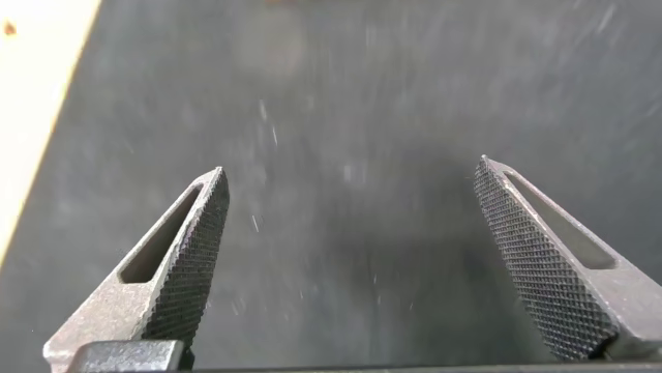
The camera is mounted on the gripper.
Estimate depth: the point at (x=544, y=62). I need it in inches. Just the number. 10.9
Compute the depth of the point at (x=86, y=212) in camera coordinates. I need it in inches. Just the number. 10.1
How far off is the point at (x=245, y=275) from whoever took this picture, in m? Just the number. 0.220
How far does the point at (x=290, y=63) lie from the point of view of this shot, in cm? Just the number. 30.7
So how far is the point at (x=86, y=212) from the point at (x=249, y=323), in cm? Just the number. 16.0
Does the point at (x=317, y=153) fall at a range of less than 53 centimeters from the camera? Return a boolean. True
